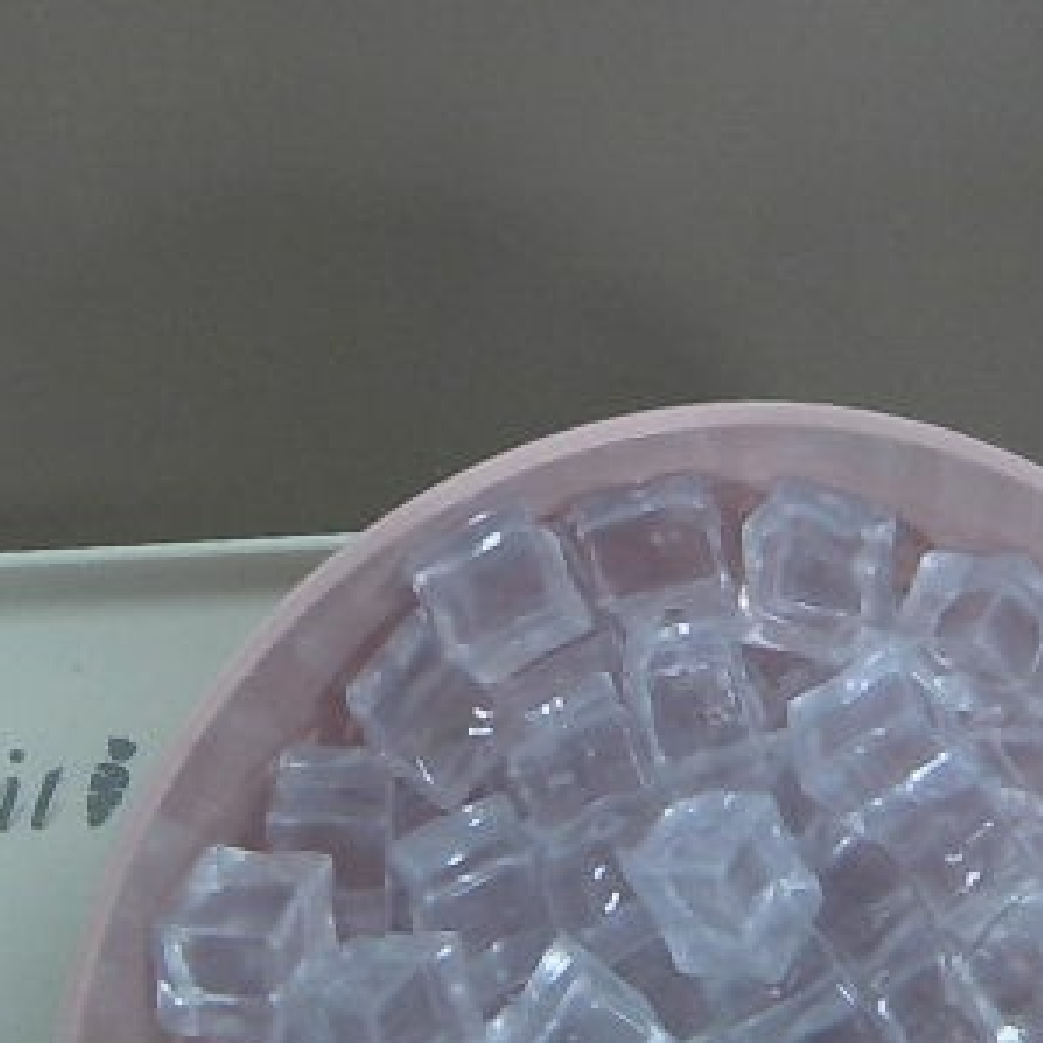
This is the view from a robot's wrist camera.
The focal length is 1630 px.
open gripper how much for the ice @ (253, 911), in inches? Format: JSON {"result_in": 1.1}
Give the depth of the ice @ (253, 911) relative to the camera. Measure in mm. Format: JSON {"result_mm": 253}
